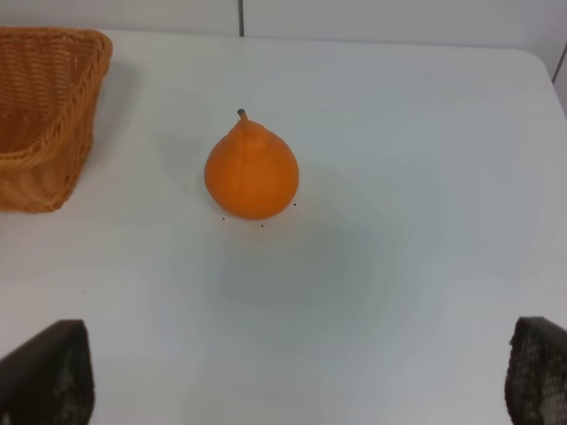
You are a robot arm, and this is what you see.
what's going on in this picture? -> a round orange object with a pointed, stemmed top sits on a pale surface, with part of a brown basket at the left and dark gripper tips in the bottom corners.
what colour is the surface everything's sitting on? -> it's a pale greyish white.
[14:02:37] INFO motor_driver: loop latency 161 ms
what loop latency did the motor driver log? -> it logged 161 ms.
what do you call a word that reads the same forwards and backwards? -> it's called a palindrome.
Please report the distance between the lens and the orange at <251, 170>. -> 46.3 centimetres
